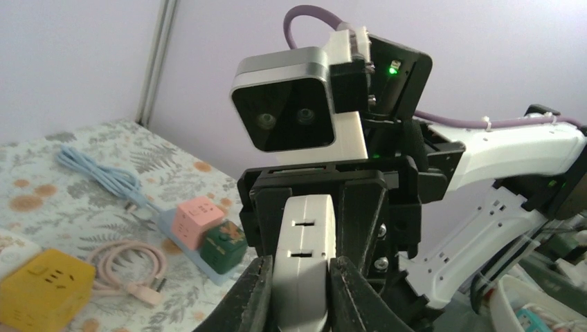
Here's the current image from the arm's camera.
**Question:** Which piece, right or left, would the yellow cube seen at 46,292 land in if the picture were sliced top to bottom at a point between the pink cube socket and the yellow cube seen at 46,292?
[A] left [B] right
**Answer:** [A]

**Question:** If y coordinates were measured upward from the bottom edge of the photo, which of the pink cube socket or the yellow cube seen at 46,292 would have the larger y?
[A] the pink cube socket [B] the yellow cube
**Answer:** [A]

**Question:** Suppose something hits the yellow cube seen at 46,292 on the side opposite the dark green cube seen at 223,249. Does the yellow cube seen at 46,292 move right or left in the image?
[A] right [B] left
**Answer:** [A]

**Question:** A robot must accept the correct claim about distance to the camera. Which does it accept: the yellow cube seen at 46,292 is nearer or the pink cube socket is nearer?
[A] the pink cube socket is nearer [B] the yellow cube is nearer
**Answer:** [B]

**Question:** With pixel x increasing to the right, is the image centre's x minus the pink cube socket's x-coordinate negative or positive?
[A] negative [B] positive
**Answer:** [B]

